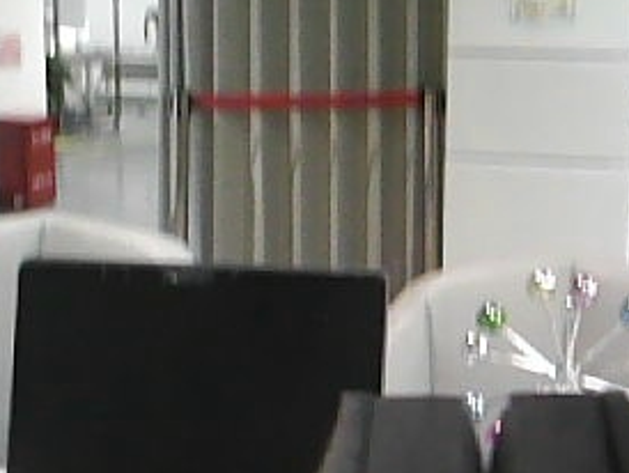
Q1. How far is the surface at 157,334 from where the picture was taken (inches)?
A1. 36.7 in

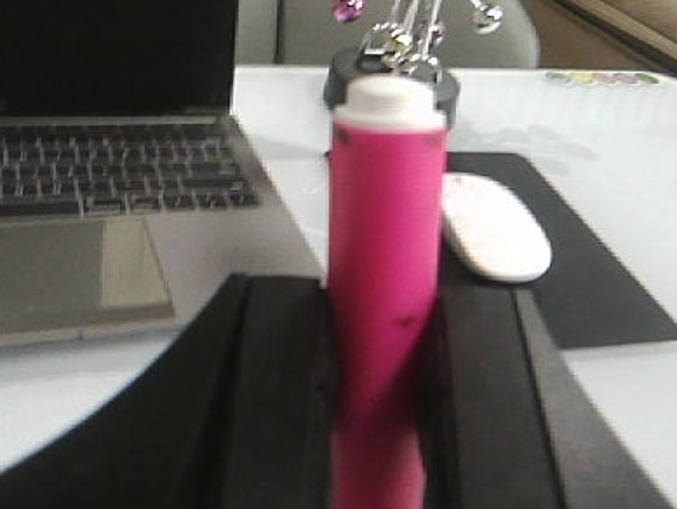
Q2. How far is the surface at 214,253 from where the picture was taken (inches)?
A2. 18.2 in

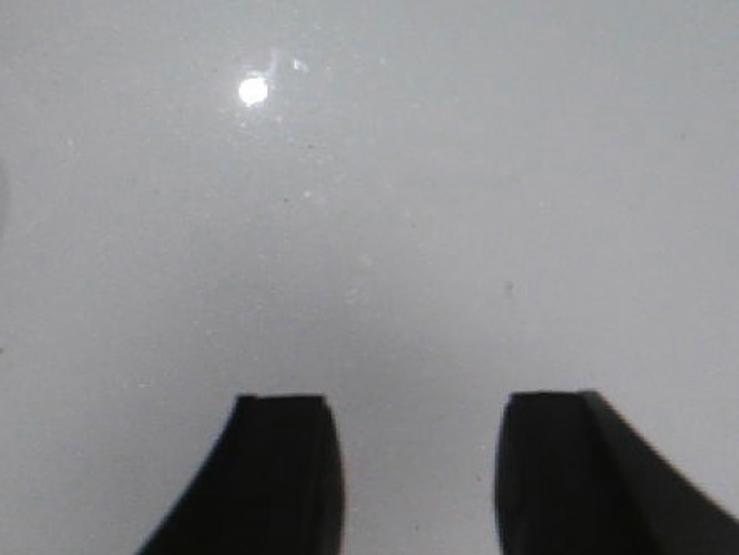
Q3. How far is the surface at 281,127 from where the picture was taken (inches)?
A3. 14.1 in

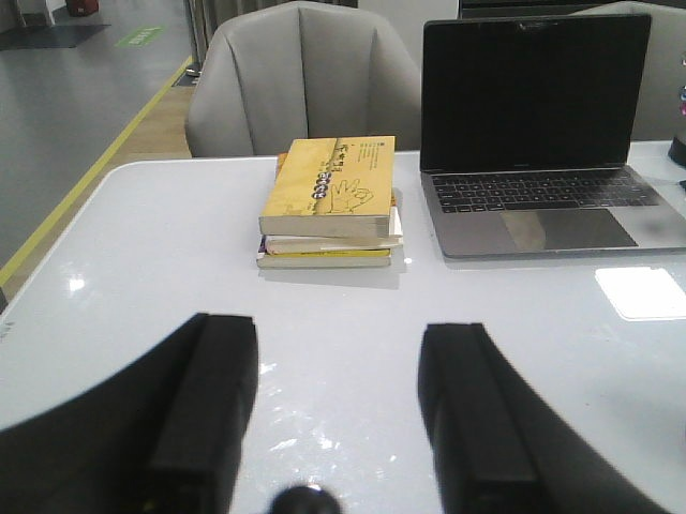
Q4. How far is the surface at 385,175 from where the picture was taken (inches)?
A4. 25.3 in

